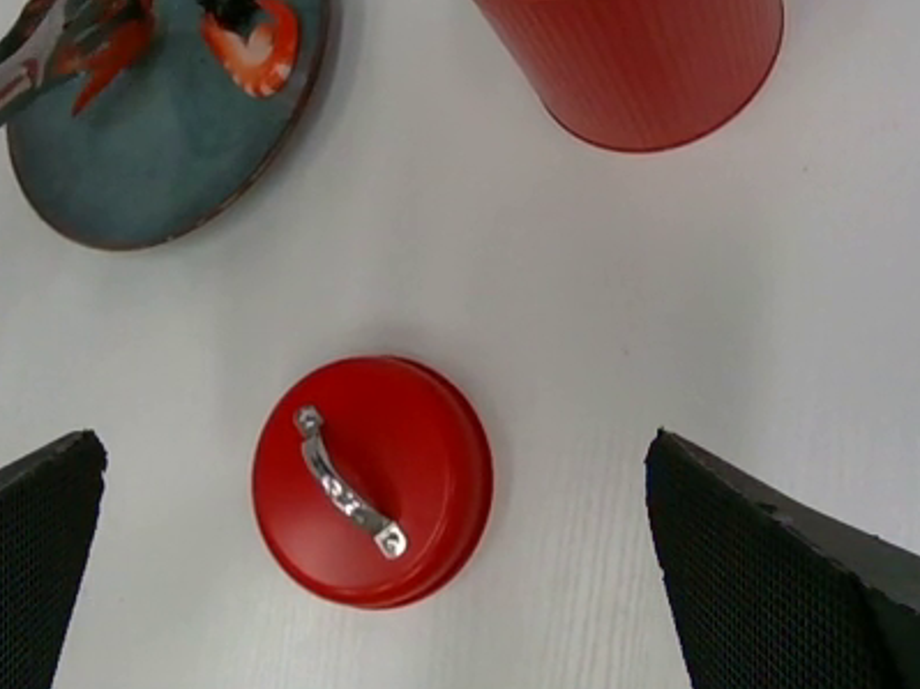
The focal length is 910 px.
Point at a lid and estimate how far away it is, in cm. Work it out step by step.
Pixel: (372, 473)
Edges: (372, 358), (372, 607)
Span in the image = 607 - 358 = 249 px
Actual span ≈ 10.3 cm
Distance from the camera = focal length × actual span / span in the image = 910 × 10.3 / 249 = 37.6 cm
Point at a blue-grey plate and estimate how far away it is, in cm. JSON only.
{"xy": [130, 173], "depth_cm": 48.6}
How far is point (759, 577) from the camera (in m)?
0.10
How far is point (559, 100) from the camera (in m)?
0.36
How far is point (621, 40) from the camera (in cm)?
28.9
